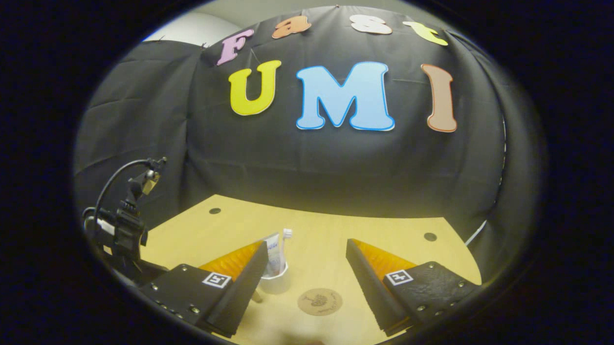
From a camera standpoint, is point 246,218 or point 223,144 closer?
point 246,218

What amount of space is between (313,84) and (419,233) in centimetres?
71.8

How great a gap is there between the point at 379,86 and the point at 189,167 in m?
1.146

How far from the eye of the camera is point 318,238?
445mm

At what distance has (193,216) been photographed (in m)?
0.501

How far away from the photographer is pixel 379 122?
1.476 ft

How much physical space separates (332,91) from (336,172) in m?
0.335

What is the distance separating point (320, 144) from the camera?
55.3 cm

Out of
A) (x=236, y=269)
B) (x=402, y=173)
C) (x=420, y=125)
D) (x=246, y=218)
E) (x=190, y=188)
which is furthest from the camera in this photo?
(x=190, y=188)

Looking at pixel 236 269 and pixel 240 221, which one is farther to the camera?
pixel 240 221

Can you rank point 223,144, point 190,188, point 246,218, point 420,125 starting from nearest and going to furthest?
1. point 420,125
2. point 246,218
3. point 223,144
4. point 190,188

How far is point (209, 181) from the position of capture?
0.803m

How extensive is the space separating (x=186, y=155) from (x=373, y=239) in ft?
3.711

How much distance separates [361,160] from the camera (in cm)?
51.3

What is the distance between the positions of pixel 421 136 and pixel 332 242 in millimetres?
480

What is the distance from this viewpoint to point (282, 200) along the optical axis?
2.195 ft

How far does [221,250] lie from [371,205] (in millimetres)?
536

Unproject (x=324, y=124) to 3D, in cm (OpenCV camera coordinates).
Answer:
(6.1, -19.0, 53.0)

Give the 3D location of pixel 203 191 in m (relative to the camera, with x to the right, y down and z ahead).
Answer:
(-0.666, 0.133, 0.851)

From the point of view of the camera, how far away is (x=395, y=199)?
1.654ft

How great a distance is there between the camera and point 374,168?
0.503 m

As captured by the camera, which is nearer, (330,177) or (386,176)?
(386,176)

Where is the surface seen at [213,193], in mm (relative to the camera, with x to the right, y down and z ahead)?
(-556, 137, 817)
